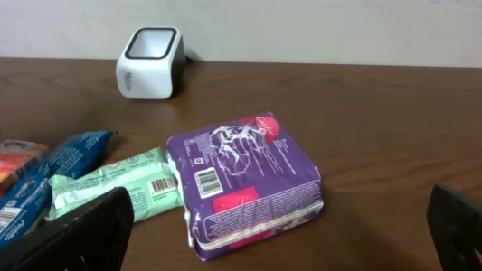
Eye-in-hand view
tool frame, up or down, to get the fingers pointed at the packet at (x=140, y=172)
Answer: down
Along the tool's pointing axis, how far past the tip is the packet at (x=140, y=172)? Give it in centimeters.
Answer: 16.4 cm
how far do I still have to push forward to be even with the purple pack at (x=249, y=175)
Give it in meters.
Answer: 0.137 m
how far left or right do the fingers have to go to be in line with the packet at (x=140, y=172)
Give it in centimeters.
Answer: 13.6 cm to the left
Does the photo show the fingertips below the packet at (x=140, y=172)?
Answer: yes
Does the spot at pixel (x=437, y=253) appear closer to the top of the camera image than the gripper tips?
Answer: no
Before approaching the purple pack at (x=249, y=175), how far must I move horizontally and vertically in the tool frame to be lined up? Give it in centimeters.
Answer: 2.4 cm to the left and 9.0 cm down
